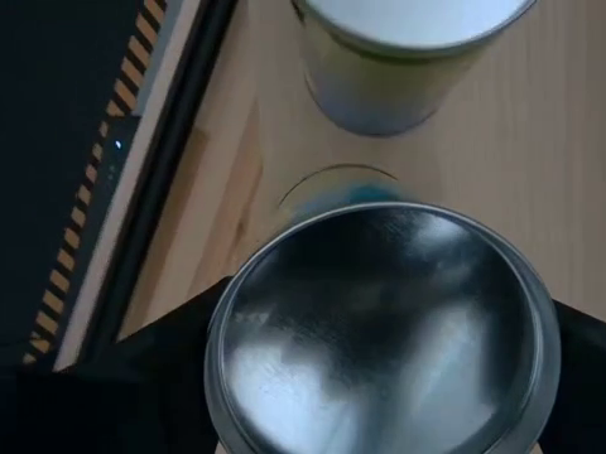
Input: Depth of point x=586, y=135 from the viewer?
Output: 17.2 cm
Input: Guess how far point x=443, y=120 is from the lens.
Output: 17.6 cm
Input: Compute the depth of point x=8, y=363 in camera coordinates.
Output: 33.2 cm
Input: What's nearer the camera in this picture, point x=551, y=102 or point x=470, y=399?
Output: point x=470, y=399
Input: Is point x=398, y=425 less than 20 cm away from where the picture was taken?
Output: yep
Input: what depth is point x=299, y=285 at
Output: 7.7 cm
